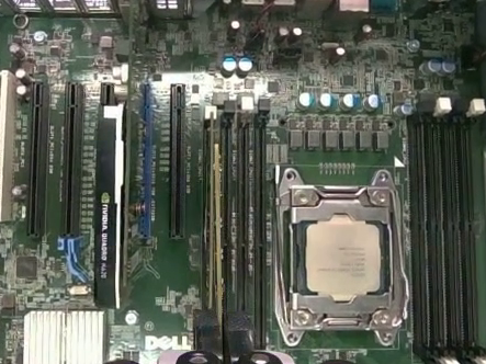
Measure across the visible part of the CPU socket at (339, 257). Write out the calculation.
Real span ≈ 8.2 cm
Edge pixels: (339, 187), (341, 329)
Span in pixels = √((341 − 339)² + (329 − 187)²) = 142 px
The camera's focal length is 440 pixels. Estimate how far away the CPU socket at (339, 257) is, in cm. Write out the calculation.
Depth = focal length × real span ÷ span in pixels = 440 × 8.2 ÷ 142 = 25.4 cm
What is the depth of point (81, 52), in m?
0.262
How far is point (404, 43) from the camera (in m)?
0.268
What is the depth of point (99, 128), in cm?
18.9
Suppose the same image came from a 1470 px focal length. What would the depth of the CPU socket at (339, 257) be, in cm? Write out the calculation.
Depth = focal length × real span ÷ span in pixels = 1470 × 8.2 ÷ 142 = 84.9 cm
